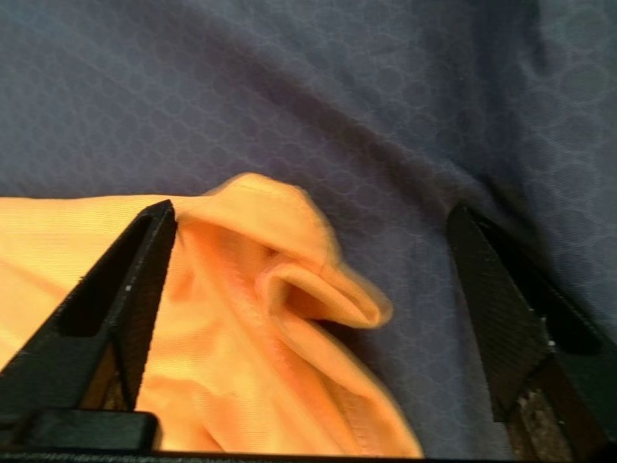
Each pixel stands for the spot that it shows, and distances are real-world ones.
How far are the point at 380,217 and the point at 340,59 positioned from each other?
0.154 feet

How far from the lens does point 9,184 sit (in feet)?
0.57

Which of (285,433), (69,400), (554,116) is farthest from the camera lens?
(285,433)

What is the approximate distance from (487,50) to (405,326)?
0.260 ft

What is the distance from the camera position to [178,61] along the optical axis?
132 millimetres

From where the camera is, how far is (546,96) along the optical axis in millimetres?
91

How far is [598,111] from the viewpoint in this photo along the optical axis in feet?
0.29

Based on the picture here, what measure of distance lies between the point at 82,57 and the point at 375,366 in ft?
0.49

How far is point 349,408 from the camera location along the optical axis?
0.13m

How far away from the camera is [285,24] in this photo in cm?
11.6

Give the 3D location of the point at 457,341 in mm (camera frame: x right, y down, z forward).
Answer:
(44, 33, 126)

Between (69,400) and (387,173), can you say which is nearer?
(69,400)

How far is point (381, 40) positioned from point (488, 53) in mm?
28

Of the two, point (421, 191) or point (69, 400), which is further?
point (421, 191)

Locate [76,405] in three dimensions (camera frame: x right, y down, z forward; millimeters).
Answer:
(-36, 27, 60)

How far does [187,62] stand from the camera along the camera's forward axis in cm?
13.1

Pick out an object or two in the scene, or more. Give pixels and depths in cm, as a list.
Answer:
- bare sheet (505,128): 10.1 cm

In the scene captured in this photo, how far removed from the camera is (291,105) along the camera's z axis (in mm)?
124
